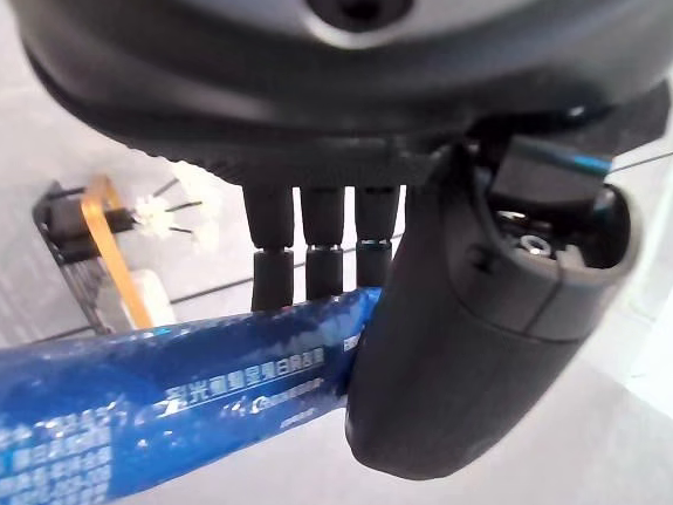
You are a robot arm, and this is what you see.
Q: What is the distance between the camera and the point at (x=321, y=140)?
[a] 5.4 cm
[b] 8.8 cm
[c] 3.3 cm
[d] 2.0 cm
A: a
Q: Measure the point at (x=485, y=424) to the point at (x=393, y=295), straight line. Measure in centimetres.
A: 2.9 cm
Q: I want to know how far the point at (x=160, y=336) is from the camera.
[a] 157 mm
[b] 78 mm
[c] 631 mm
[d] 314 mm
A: b
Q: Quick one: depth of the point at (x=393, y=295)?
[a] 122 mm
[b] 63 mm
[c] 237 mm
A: b
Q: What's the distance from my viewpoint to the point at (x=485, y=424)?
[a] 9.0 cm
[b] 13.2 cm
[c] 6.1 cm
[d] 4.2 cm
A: c
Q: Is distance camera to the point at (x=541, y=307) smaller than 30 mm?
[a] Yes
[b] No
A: b
